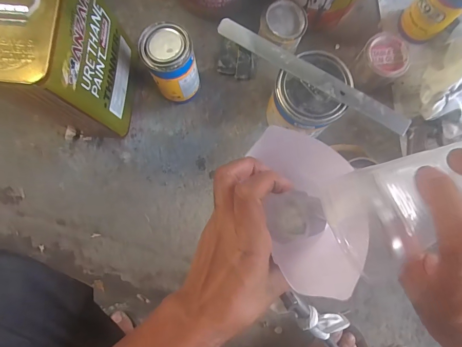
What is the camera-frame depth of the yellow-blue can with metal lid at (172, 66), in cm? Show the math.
Edges: (150, 25), (192, 97)
Physical size across the line of sight ≈ 13.2 cm
Size in pixels = sqrt((192 - 150)^2 + (97 - 25)^2) = 83 px
Focal length ≈ 310 px
Depth = focal length * physical size / size in pixels = 310 * 13.2 / 83 = 49.3 cm
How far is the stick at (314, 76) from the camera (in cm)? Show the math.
Edges: (220, 24), (407, 129)
Physical size across the line of sight ≈ 29.3 cm
Size in pixels = sqrt((407 - 220)^2 + (129 - 24)^2) = 214 px
Depth = focal length * physical size / size in pixels = 310 * 29.3 / 214 = 42.4 cm
